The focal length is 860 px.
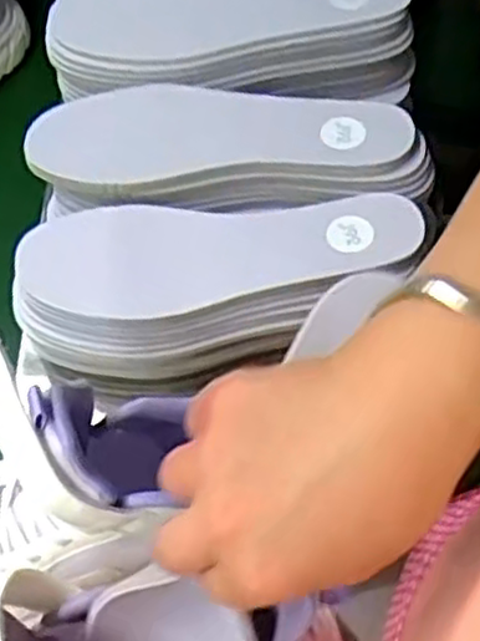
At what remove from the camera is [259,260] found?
0.49 meters

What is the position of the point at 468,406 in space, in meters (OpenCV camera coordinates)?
(0.067, 0.025, 0.252)

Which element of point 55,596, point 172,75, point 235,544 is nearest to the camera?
point 235,544

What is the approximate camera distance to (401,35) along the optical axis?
576 mm

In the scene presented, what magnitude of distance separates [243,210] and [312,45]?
0.440 ft

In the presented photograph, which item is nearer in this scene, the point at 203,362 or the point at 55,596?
the point at 55,596

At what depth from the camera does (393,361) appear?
253 millimetres

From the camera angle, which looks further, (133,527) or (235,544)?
(133,527)

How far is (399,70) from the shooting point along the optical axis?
1.950 feet

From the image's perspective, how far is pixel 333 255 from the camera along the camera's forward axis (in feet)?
1.61

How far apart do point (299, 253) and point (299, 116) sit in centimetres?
9.4

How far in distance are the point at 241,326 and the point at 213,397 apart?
211 mm

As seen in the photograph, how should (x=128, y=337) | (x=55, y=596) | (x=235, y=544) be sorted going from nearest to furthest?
(x=235, y=544) < (x=55, y=596) < (x=128, y=337)

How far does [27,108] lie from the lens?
71.5 centimetres

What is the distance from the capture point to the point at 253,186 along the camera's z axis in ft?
1.69

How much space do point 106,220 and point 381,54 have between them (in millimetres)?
220

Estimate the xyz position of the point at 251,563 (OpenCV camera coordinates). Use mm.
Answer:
(4, 72, 251)

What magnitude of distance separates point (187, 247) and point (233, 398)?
9.82 inches

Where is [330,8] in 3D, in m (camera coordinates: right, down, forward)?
(0.060, -0.208, 0.583)

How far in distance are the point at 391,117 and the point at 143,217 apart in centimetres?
16.2

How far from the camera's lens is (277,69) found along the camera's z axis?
57.1 centimetres

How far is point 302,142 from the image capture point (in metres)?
0.52
